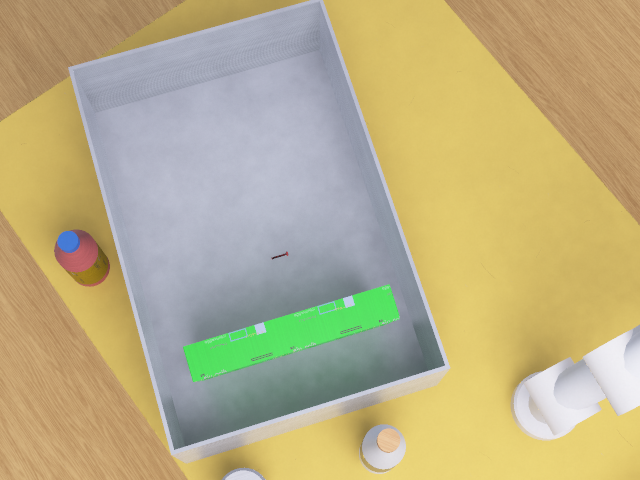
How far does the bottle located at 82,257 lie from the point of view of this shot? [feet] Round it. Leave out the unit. 5
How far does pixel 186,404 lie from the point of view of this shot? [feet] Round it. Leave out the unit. 5
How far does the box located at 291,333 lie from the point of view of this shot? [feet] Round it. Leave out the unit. 5
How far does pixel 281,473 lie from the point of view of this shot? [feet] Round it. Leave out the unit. 5
